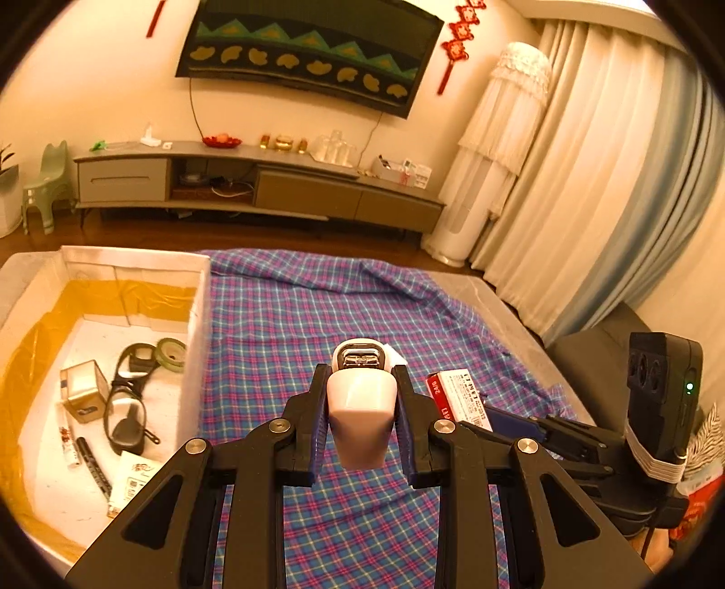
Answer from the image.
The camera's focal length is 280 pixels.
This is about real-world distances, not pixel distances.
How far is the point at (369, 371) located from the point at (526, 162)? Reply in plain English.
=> About 204.8 cm, straight-line.
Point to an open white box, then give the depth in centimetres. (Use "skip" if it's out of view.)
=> (136, 263), 23.7 cm
